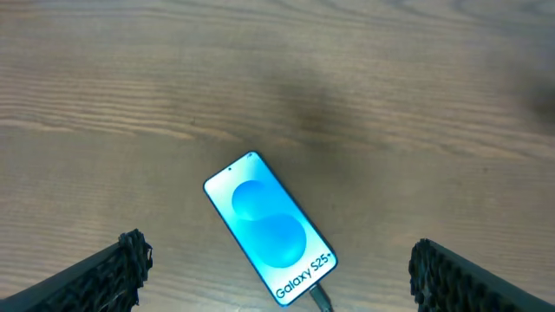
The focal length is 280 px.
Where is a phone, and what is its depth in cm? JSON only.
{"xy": [288, 250], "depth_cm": 28.7}
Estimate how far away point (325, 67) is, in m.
0.383
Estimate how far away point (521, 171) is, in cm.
32.4
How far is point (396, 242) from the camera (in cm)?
29.8
